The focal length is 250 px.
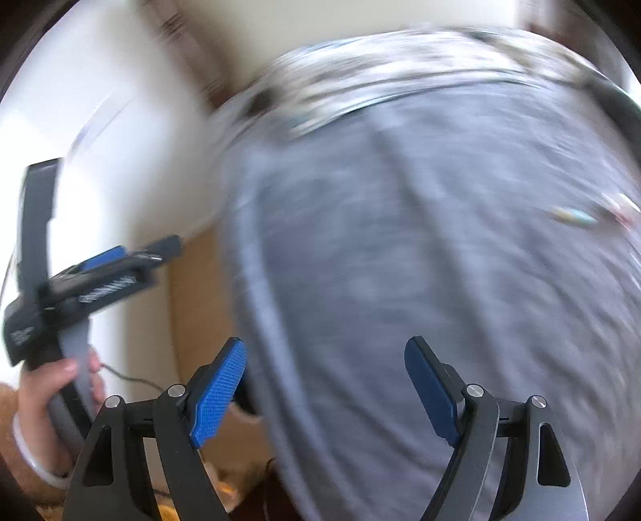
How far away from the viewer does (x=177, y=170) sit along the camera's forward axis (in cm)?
81.5

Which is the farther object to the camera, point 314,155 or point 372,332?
point 314,155

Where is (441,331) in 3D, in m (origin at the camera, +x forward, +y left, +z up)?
(0.217, -0.114, -0.055)

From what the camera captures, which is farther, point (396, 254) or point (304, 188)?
point (304, 188)

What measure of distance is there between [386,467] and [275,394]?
0.137 m

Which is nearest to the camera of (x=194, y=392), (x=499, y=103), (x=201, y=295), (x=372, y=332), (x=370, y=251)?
(x=194, y=392)

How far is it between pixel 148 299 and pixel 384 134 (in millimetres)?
1078

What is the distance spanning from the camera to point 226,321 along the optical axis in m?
0.910

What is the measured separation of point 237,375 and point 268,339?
16.5 cm

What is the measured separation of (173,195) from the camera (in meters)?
0.902

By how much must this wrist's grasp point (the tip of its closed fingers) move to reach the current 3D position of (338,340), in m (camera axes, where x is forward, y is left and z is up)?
(0.112, -0.013, -0.029)

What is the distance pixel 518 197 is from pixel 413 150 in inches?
6.65

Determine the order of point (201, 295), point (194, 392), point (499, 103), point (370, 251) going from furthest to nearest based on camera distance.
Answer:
point (201, 295), point (499, 103), point (370, 251), point (194, 392)

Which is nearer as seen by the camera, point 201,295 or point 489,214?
point 489,214

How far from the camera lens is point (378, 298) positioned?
0.813 ft

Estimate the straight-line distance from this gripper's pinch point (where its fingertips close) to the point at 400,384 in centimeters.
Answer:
12.4

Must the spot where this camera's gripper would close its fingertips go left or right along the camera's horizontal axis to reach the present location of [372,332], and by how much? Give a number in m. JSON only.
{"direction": "right", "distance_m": 0.047}

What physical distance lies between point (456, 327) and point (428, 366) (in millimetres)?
155

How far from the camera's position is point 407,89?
35.3cm

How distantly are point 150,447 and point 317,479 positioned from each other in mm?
760

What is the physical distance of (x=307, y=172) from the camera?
345mm

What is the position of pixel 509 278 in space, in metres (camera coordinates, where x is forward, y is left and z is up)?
(0.216, -0.203, -0.003)

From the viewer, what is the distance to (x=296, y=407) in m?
0.224

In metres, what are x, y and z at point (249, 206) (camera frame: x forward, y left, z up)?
(0.347, 0.112, 0.102)

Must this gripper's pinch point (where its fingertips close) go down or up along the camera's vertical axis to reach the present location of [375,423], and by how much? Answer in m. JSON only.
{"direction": "down", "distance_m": 0.102}

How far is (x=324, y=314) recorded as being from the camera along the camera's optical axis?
0.840 feet

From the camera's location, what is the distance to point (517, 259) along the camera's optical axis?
0.219 meters
